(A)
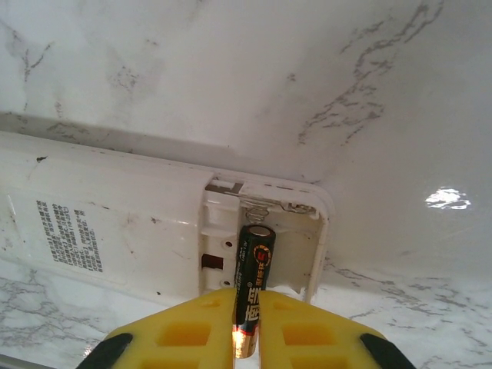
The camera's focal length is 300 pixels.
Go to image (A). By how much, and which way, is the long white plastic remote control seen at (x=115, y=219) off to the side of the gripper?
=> Left: 1.6 inches
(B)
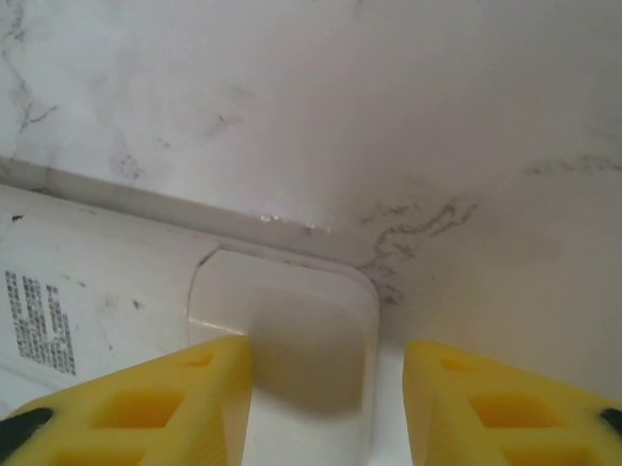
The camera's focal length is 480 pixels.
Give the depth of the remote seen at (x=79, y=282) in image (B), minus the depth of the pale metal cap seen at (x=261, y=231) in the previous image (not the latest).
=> 1.1 inches
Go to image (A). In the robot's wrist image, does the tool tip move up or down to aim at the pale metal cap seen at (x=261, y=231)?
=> Up
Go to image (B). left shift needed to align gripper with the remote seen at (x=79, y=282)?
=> Yes
